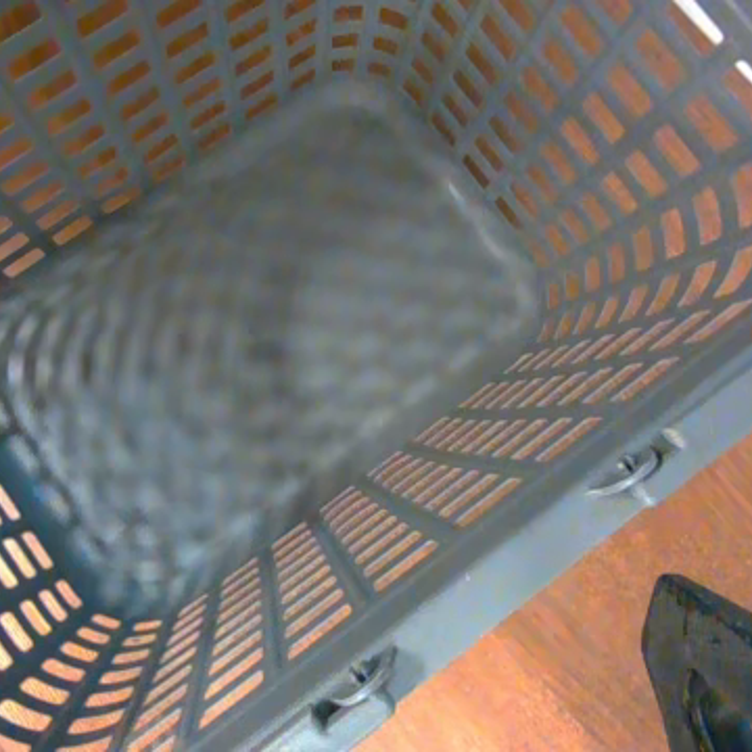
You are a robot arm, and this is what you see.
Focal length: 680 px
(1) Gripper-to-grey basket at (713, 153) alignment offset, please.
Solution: 16.7 cm right and 3.2 cm up
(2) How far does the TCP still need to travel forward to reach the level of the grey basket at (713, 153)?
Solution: 22.6 cm
